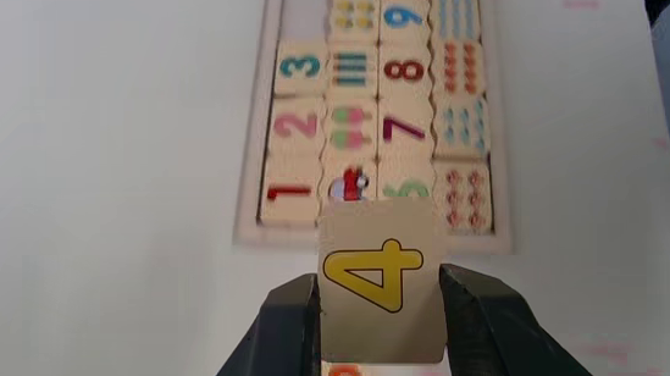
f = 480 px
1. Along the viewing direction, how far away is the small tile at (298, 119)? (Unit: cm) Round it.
approximately 24 centimeters
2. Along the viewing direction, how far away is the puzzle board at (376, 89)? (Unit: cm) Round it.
approximately 25 centimeters
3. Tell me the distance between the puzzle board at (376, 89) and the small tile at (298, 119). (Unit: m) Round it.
approximately 0.04 meters
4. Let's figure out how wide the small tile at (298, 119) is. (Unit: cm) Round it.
approximately 3 centimeters
